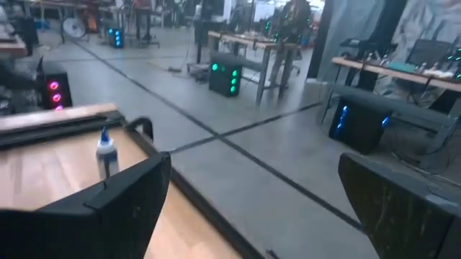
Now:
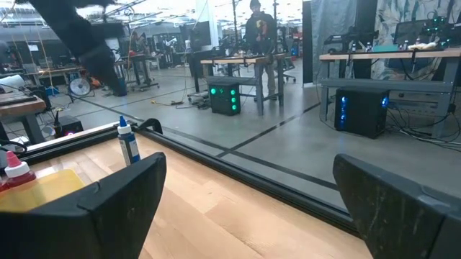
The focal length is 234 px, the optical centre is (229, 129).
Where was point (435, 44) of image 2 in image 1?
[452, 74]
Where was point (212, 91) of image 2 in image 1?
[214, 66]
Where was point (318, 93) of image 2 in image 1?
[320, 93]
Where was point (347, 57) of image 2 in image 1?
[361, 66]
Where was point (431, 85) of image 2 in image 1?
[434, 116]
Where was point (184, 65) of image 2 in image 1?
[190, 27]
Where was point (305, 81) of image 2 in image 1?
[309, 76]
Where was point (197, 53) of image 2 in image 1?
[206, 22]
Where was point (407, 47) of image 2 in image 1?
[423, 71]
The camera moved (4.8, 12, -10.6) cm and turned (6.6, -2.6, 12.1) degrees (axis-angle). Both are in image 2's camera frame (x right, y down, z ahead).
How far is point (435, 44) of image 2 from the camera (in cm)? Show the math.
Same point in image 1: (452, 74)
Lens distortion: small
With the camera's turn undone = (452, 74) rotated by (-6.6, 2.6, -12.1) degrees = (451, 53)
Parallax in x = 451 - 435 = 16 px
Pixels from centre = 451 - 229 = 222 px
Depth = (focal length * move right - pixels from centre * move ahead) / parallax = (234 * 4.8 - 222 * (-10.6)) / 16 = (1123.2 - (-2353.2)) / 16 = 3476.4 / 16 = 217.3 cm
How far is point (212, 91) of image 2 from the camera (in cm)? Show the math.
Same point in image 1: (214, 66)
Lens distortion: small
With the camera's turn undone = (214, 66) rotated by (-6.6, 2.6, -12.1) degrees = (215, 97)
Parallax in y = 97 - 91 = 6 px, too small to triangulate
Estimated depth: about 352.2 cm
